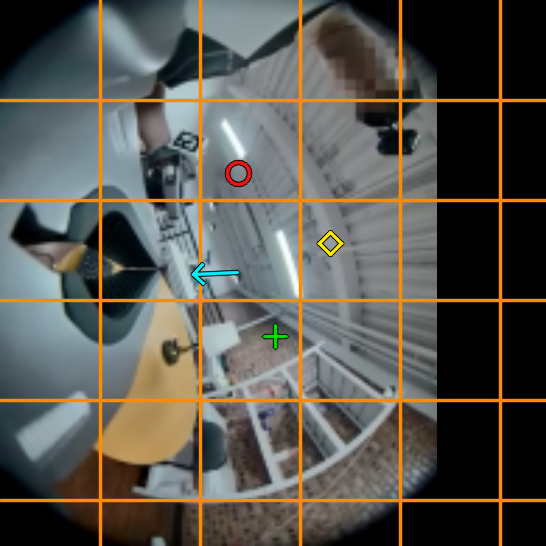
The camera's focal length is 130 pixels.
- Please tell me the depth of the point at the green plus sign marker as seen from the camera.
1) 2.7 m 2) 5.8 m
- 1
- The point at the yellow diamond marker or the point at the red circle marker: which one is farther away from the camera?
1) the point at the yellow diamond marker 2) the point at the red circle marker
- 2
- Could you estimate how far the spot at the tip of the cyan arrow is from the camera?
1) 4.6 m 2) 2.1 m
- 2
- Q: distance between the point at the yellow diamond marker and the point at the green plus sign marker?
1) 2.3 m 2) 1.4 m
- 1
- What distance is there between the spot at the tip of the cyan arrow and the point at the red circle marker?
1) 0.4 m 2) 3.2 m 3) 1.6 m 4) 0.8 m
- 2
